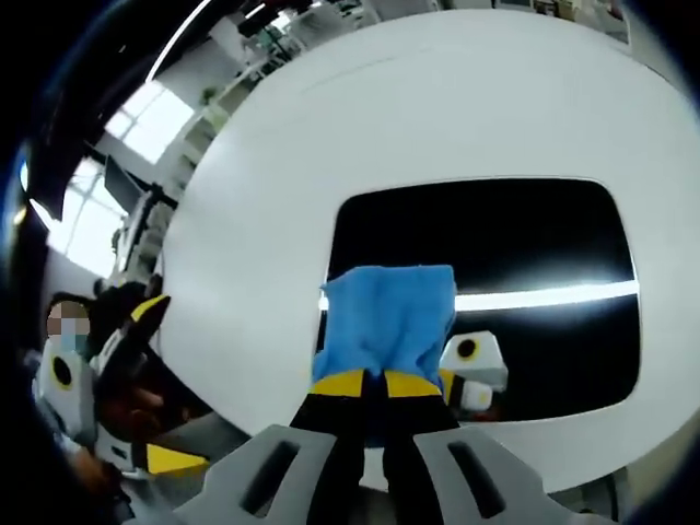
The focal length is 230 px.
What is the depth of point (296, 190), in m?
0.240
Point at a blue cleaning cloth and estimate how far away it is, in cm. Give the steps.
Pixel: (389, 319)
Opposite edges: (382, 371), (386, 268)
Size in the image = √((386 - 382)² + (371 - 268)²) = 103 px
True size ≈ 5.2 cm
Distance from the camera = focal length × true size / size in the image = 230 × 5.2 / 103 = 11.6 cm
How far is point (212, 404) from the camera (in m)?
0.193
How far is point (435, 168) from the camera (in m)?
0.171
